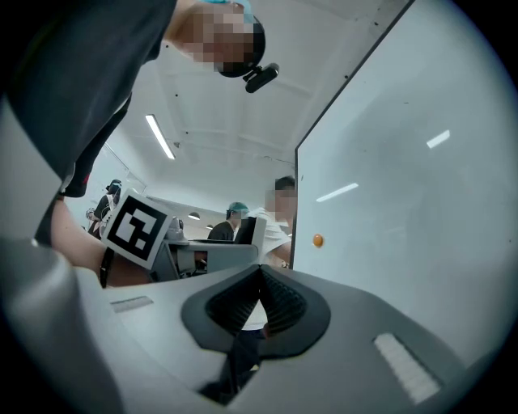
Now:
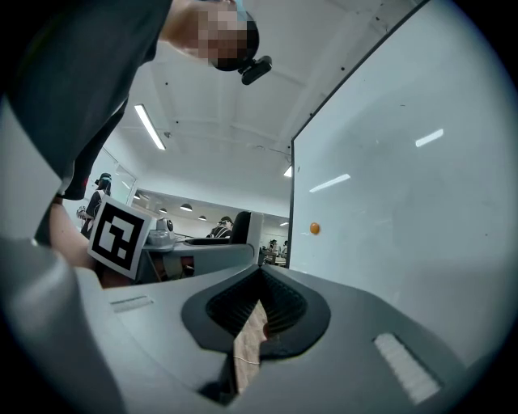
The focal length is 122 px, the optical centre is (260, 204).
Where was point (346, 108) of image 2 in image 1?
[349, 112]
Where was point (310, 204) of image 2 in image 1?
[314, 215]
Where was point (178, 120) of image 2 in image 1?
[188, 131]
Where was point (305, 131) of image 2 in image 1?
[309, 138]
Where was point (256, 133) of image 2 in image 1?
[263, 143]
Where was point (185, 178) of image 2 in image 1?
[194, 187]
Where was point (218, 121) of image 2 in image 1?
[227, 132]
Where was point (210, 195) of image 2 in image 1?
[218, 204]
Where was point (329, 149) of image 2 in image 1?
[333, 156]
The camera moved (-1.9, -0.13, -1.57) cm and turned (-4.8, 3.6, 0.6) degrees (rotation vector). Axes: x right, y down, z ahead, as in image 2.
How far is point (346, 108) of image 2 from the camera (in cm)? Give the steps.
In image 1: (349, 112)
Lens distortion: too large to triangulate
Estimated depth: about 24.8 cm
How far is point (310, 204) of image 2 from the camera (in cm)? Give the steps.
In image 1: (314, 215)
Lens distortion: small
Without the rotation = (314, 215) rotated by (4.8, -3.6, -0.6) degrees = (305, 204)
Disparity in x = 305 - 310 = -5 px, too small to triangulate
Estimated depth: about 34.8 cm
